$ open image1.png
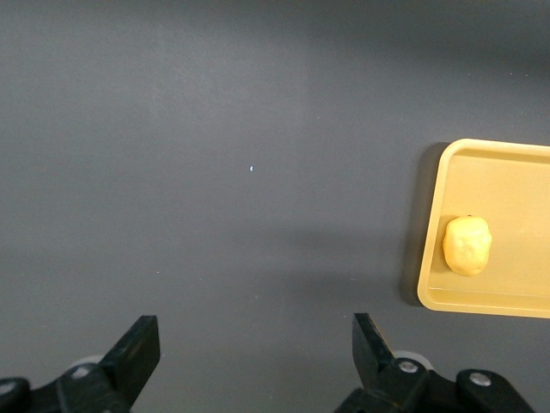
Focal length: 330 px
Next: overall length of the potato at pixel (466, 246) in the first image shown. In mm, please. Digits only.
89

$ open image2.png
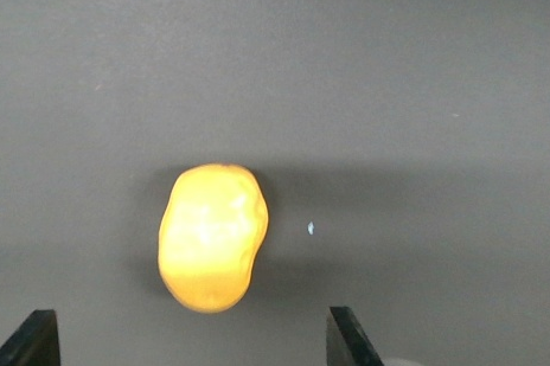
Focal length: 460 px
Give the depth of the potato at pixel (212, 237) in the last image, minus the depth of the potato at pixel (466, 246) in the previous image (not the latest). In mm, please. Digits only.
-211

